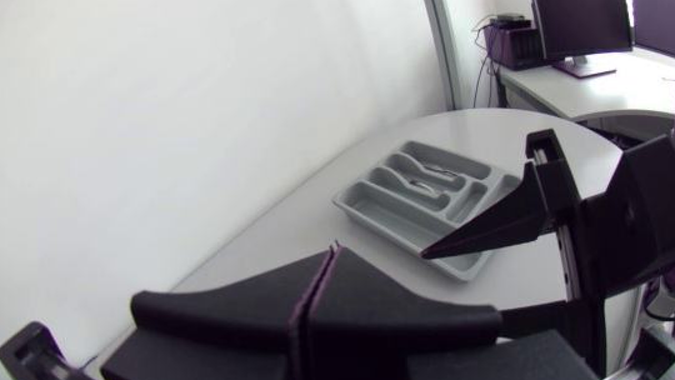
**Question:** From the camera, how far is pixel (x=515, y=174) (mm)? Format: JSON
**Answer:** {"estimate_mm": 529}

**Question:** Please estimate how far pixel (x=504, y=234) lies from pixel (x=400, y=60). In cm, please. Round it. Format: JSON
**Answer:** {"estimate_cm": 106}

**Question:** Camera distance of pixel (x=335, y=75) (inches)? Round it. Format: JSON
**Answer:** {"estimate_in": 34}

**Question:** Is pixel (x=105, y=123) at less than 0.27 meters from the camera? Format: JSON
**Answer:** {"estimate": false}

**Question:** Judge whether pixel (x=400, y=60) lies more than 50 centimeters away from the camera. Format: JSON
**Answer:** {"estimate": true}

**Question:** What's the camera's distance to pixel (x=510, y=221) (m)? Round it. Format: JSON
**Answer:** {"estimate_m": 0.12}

